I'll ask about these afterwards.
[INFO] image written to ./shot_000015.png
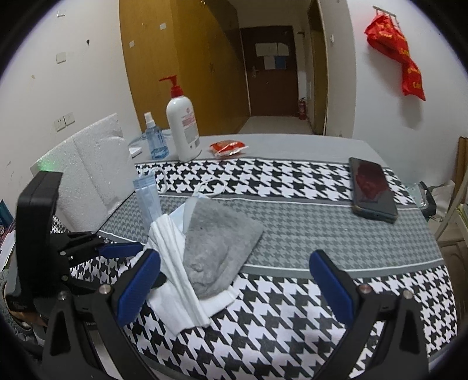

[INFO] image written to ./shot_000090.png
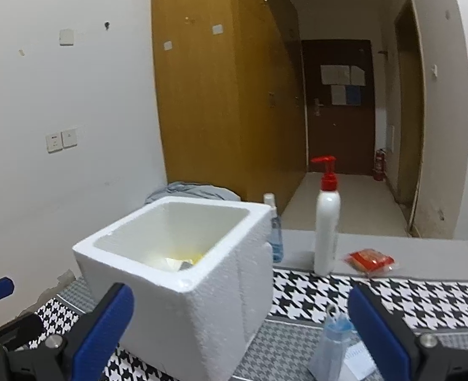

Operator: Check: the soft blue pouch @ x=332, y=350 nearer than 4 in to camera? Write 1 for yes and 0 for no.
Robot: 0
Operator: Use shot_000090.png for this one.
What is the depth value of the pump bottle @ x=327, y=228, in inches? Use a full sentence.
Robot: Measured from the camera, the pump bottle @ x=327, y=228 is 15.1 in away.
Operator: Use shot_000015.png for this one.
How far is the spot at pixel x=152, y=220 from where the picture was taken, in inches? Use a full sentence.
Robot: Relative to the camera, the spot at pixel x=152, y=220 sits at a depth of 7.6 in.
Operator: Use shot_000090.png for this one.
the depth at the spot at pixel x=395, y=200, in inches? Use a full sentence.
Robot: The spot at pixel x=395, y=200 sits 100.9 in from the camera.
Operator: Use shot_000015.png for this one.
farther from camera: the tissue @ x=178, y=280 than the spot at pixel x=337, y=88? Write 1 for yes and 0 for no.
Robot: 0
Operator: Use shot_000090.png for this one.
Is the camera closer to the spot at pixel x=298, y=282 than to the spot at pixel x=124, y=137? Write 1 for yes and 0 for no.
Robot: 1
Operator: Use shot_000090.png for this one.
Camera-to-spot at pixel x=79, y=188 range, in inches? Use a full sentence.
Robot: From where the picture was taken, the spot at pixel x=79, y=188 is about 44.6 in away.
